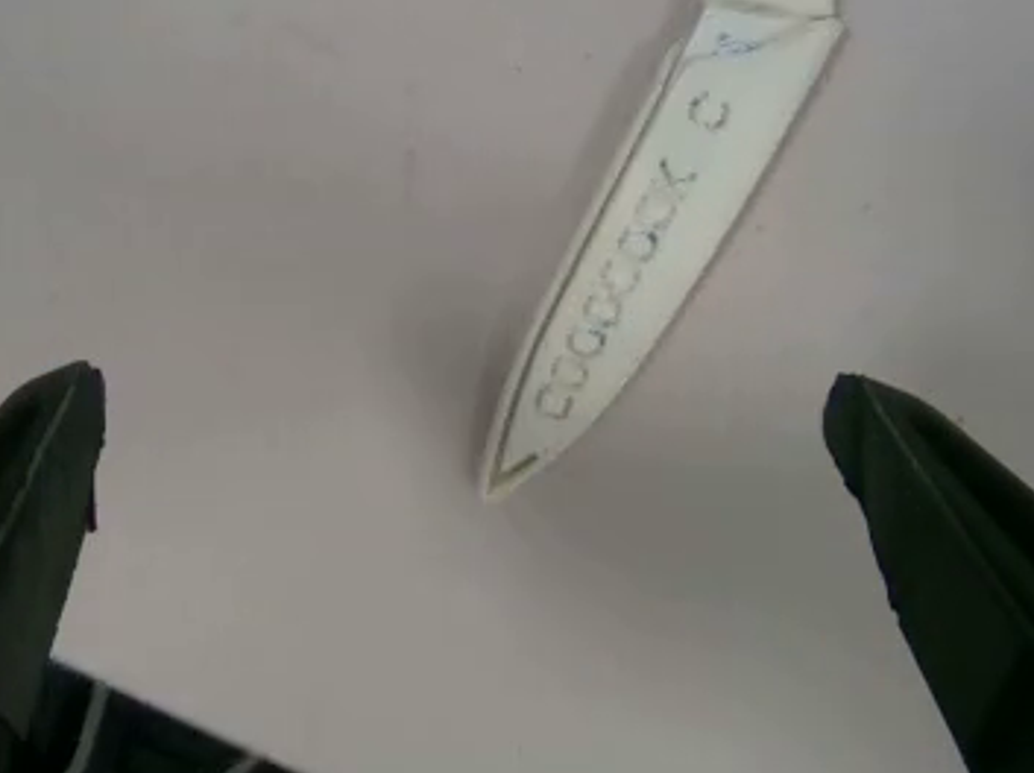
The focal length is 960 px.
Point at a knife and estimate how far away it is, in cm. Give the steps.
Location: (739, 74)
Edges: (613, 164), (728, 228)
Apparent size = sqrt((728 - 613)^2 + (228 - 164)^2) = 132 px
Physical size: about 2.6 cm
Depth = focal length * physical size / apparent size = 960 * 2.6 / 132 = 18.9 cm
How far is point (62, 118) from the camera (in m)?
0.208
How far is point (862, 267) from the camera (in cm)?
19.3
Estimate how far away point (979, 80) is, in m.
0.188
